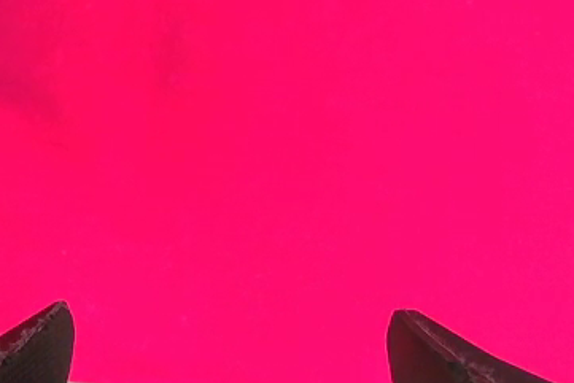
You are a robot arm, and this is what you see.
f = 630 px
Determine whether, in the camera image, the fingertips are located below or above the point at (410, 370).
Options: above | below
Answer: above
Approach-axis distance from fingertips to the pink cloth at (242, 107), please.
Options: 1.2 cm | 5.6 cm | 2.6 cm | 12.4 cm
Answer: 12.4 cm
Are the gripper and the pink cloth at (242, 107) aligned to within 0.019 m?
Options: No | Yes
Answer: No
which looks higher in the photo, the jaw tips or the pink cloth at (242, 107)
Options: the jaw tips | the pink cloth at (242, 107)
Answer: the pink cloth at (242, 107)
